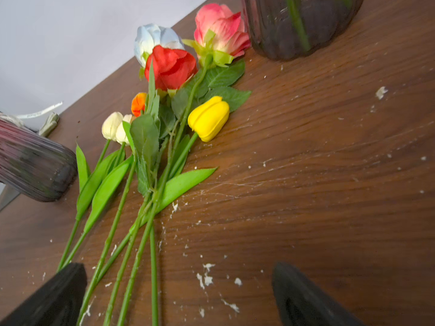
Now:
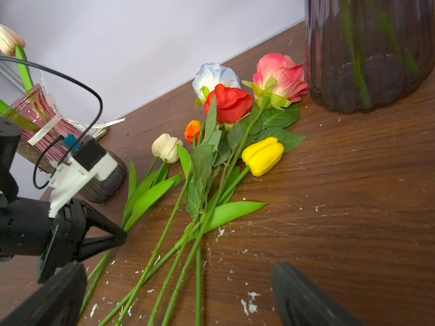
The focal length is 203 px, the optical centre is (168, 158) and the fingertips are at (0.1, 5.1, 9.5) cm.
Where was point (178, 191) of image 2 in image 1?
[129, 172]
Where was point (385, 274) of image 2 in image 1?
[330, 218]
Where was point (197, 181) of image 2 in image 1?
[140, 157]
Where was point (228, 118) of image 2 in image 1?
[171, 84]
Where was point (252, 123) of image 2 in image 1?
[196, 85]
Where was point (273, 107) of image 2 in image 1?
[217, 66]
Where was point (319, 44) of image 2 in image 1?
out of view
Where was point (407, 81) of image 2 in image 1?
[340, 16]
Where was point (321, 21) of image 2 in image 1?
out of view
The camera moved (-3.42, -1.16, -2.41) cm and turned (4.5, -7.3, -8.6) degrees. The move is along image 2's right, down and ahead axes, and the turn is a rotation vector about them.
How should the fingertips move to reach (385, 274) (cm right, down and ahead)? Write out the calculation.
Same point in image 1: (330, 218)
Lens distortion: small
Corrected for the turn = (330, 218) rotated by (-4.5, 7.3, 8.6) degrees = (370, 274)
Parallax in x = 370 − 385 = -15 px
Pixels from centre = 370 − 168 = 202 px
Depth = (focal length × move right − pixels from centre × move ahead) ÷ parallax = (203 × (-3.42) − 202 × (-2.41)) ÷ (-15) = (-694.26 − (-486.82)) ÷ (-15) = -207.44 ÷ (-15) = 13.8 cm
Right of the camera ≈ 14.8 cm
Down from the camera ≈ 7.4 cm
From the fingertips = (right, down, depth) − fingertips = (14.8, 7.4, 13.8) − (0.1, 5.1, 9.5) = (14.7, 2.3, 4.3) cm
Between the fingers? no
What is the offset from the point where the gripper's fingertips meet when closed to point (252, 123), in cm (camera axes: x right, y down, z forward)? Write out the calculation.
Same point in image 1: (196, 85)
Lens distortion: small
Corrected for the turn = (196, 85) rotated by (-4.5, 7.3, 8.6) degrees = (231, 108)
Parallax in x = 231 − 252 = -21 px
Pixels from centre = 231 − 168 = 63 px
Depth = (focal length × move right − pixels from centre × move ahead) ÷ parallax = (203 × (-3.42) − 63 × (-2.41)) ÷ (-21) = (-694.26 − (-151.83)) ÷ (-21) = -542.43 ÷ (-21) = 25.8 cm
Right of the camera ≈ 10.6 cm
Down from the camera ≈ -4.2 cm
From the fingertips = (right, down, depth) − fingertips = (10.6, -4.2, 25.8) − (0.1, 5.1, 9.5) = (10.5, -9.3, 16.3) cm
Between the fingers? no
